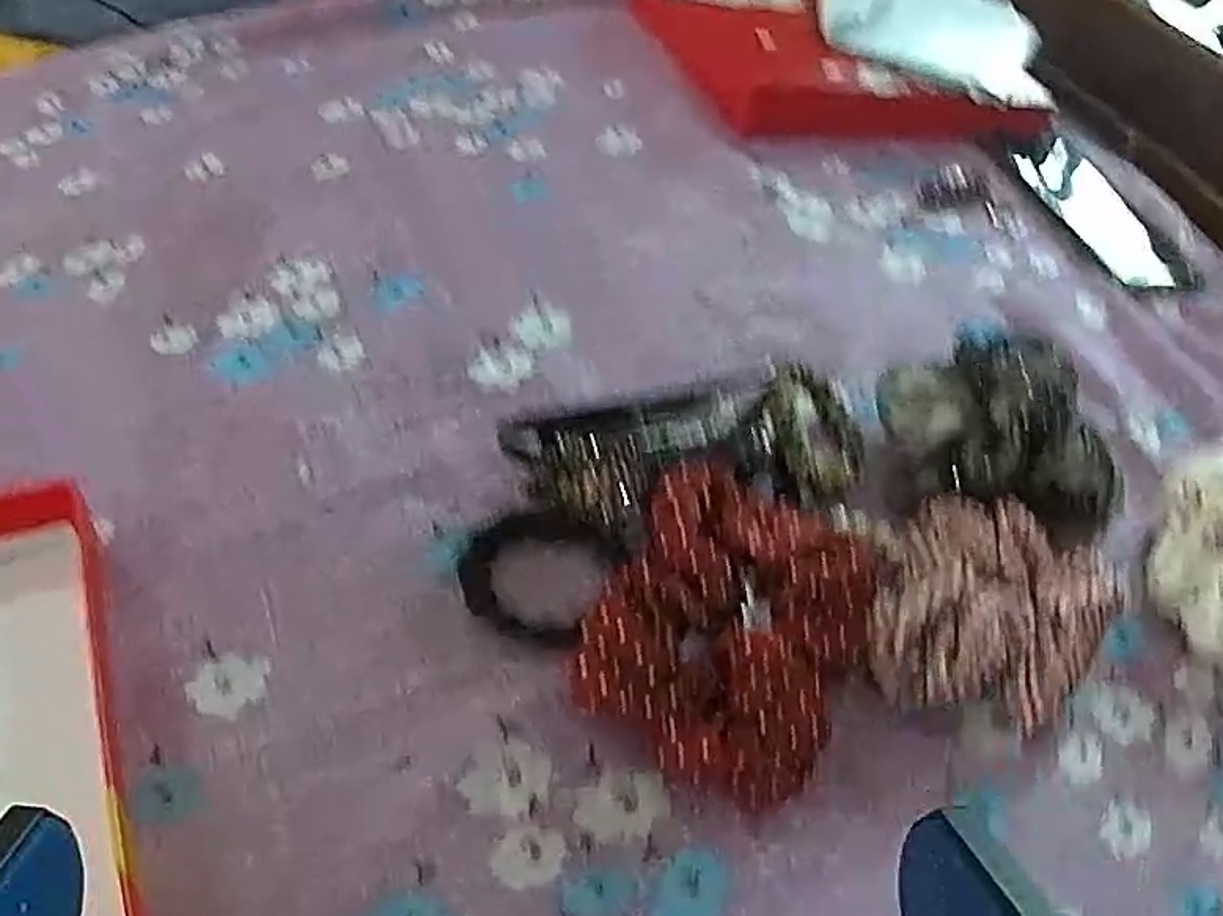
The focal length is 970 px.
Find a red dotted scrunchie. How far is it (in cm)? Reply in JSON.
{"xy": [716, 637], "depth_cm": 28.2}
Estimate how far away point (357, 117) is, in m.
0.540
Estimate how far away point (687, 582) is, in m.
0.282
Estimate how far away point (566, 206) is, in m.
0.470
